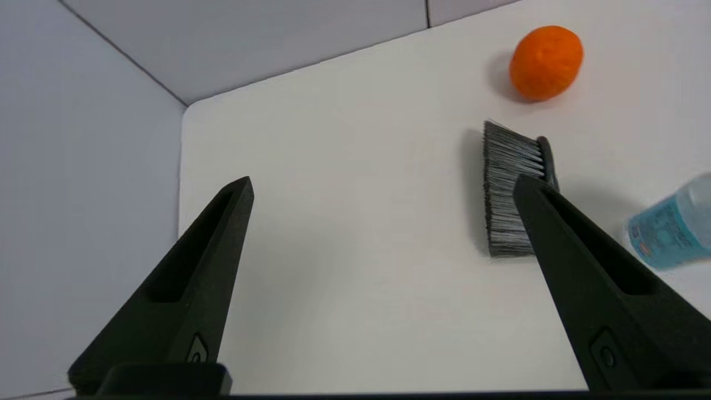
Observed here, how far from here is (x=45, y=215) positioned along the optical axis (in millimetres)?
347

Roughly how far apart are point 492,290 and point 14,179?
0.479m

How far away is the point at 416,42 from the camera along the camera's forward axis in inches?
20.51

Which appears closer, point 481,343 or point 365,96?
point 481,343

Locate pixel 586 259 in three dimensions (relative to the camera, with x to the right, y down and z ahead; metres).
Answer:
(0.053, 0.013, 0.084)

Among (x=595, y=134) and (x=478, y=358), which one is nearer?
(x=478, y=358)

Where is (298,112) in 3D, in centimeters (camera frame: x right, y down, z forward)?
(-9.4, -13.7, 53.2)

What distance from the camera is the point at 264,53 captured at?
51.9 centimetres

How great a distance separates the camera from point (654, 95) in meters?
0.410

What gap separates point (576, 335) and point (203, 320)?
0.090m

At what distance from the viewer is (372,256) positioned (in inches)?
16.94

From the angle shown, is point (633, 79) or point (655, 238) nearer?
point (655, 238)

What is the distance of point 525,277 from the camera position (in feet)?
1.245

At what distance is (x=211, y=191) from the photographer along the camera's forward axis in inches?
20.58

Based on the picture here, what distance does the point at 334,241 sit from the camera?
44.9 cm

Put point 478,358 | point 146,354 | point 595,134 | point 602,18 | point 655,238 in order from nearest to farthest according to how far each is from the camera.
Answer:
point 146,354, point 655,238, point 478,358, point 595,134, point 602,18

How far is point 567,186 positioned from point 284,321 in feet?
1.189

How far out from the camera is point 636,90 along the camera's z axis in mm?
416

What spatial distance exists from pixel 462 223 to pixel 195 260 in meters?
0.365

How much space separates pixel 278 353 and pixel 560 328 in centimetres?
30.8

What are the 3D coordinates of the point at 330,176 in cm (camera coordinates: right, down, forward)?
(-4.1, -3.8, 48.1)

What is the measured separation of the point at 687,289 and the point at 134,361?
0.451 m

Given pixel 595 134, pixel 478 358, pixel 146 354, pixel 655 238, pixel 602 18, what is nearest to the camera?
pixel 146 354
